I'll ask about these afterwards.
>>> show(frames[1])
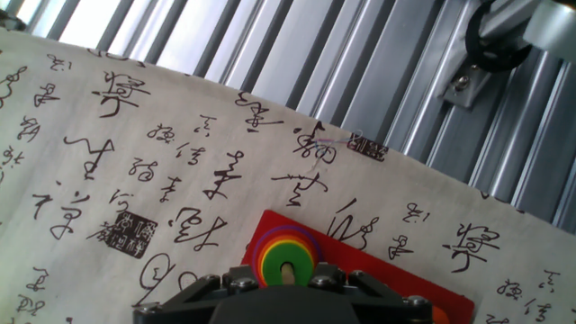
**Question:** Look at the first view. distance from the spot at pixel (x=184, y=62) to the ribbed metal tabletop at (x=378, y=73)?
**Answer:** 161 millimetres.

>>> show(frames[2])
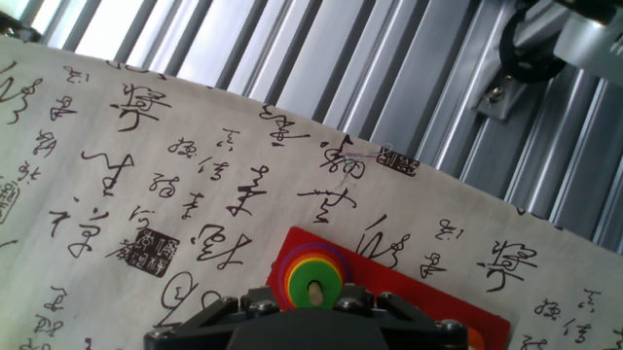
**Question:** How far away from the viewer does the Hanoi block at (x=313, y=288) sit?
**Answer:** 279 millimetres.

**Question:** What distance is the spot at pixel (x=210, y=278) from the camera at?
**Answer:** 327 millimetres.

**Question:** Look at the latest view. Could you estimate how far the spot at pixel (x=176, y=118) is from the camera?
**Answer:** 336 millimetres.

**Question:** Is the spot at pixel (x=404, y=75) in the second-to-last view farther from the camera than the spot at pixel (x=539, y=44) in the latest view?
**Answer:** Yes.

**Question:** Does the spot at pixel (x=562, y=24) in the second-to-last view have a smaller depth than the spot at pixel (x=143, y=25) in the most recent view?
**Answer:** Yes.

